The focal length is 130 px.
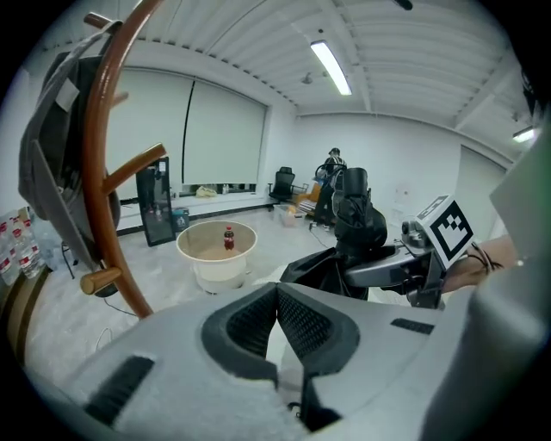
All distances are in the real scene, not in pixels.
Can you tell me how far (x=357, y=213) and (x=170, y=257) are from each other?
5.360ft

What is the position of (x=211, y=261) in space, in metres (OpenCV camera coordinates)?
(-0.346, 0.230, 0.650)

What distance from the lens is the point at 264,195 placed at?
10.510 feet

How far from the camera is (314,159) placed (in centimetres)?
302.5

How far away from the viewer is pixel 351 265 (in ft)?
0.576

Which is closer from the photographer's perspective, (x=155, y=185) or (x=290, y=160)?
(x=155, y=185)

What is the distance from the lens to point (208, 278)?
31.27 inches

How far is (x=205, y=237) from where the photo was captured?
109.6 centimetres

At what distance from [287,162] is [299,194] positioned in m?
1.012

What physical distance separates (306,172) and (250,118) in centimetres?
187.9

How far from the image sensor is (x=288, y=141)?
312.8cm

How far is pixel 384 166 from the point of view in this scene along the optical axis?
2092 mm

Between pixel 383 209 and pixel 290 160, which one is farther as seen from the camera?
pixel 290 160

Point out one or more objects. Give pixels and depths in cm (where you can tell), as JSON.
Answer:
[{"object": "stand", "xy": [95, 172]}, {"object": "dark garment", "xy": [52, 171]}, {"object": "umbrella", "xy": [349, 215], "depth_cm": 17.9}]

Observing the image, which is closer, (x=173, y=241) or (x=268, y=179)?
(x=173, y=241)

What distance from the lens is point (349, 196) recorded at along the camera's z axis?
19.2cm

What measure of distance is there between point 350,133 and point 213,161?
9.762ft

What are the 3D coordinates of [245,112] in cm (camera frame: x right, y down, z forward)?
(-60.1, -224.4, 222.0)
